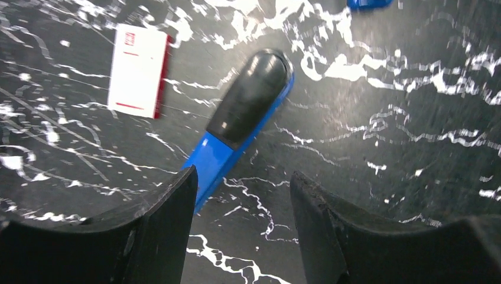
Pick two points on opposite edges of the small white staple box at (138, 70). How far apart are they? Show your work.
Actual span ≈ 6.8 cm
Endpoints: (133, 115), (144, 28)
Span in the image = √((144 − 133)² + (115 − 28)²) = 88 px
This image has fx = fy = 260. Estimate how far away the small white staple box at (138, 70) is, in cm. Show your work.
Distance = focal length × actual span / span in the image = 260 × 6.8 / 88 = 20.1 cm
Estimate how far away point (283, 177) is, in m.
0.219
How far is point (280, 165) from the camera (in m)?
0.217
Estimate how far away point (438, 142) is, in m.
0.205
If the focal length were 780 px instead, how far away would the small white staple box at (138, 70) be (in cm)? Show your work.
Distance = focal length × actual span / span in the image = 780 × 6.8 / 88 = 60.3 cm
